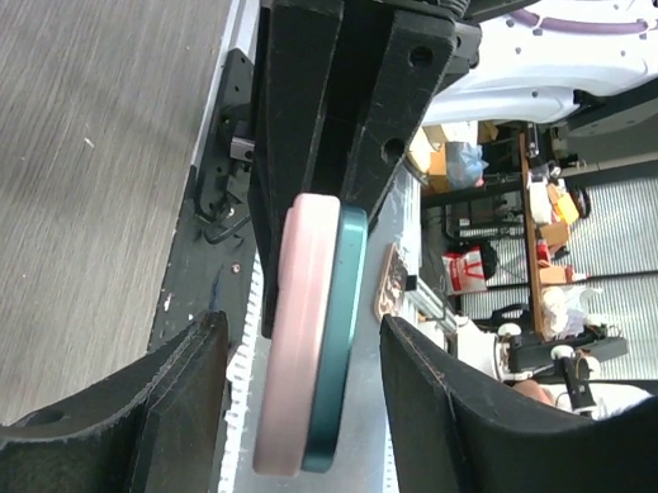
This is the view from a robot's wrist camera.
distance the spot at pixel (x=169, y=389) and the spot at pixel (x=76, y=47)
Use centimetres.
36.5
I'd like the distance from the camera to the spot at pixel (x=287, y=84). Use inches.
6.5
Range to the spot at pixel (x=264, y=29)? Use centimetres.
18.0
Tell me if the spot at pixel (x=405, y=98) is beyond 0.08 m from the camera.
Yes.
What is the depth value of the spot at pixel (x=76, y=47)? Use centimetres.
36.2
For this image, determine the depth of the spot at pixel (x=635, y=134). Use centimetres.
399.2
